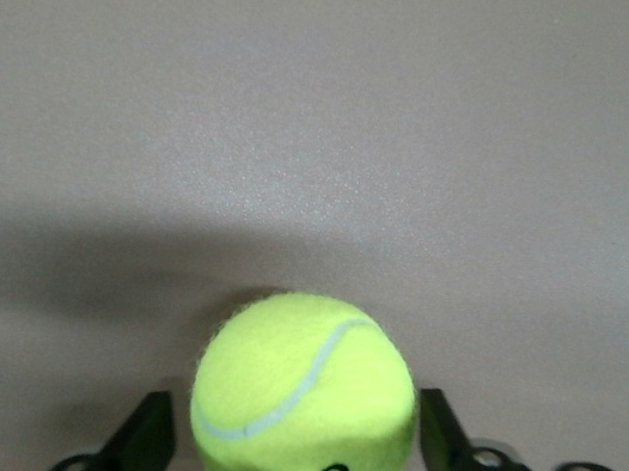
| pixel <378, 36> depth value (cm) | 17 |
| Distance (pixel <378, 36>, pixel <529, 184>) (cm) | 8 |
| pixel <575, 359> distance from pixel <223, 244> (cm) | 15 |
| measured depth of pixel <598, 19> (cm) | 18 |
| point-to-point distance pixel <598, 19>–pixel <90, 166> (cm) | 20 |
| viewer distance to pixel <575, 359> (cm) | 18 |
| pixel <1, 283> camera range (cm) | 15 |
